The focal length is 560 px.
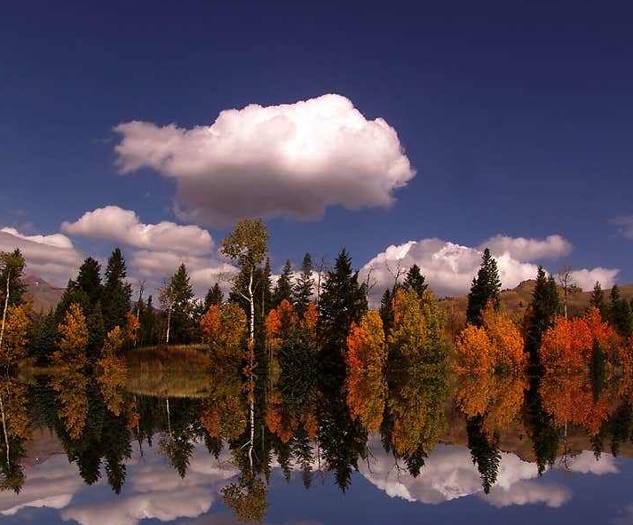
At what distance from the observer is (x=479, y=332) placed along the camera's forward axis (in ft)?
221

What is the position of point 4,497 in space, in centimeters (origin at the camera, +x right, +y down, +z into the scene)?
(-598, 452, 1053)

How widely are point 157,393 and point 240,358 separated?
13.1m

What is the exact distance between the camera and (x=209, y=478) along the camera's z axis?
12.2m

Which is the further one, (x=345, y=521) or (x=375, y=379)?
(x=375, y=379)

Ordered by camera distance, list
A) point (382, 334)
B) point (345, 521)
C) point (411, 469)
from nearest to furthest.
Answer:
point (345, 521) < point (411, 469) < point (382, 334)

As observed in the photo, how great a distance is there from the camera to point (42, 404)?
29.5m

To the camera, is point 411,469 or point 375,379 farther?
point 375,379

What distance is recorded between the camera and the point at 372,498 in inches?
422

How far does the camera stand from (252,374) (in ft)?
170

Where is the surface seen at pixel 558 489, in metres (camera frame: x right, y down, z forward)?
(5.09, 4.78, 11.66)

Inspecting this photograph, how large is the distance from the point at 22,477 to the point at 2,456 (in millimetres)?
3408

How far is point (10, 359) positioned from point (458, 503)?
67.1 meters

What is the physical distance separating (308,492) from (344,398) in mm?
23924

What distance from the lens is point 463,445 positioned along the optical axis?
17.2 metres

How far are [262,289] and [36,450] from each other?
59.0m

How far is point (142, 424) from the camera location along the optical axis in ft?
72.3

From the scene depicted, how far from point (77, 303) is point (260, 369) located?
31919 millimetres

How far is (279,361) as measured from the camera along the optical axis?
59.0 m

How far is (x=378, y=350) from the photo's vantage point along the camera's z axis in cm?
5929

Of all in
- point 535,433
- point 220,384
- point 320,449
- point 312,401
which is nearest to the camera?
point 320,449

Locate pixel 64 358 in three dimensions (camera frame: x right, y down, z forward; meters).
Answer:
(-31.65, 12.10, 69.44)

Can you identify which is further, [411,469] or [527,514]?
[411,469]
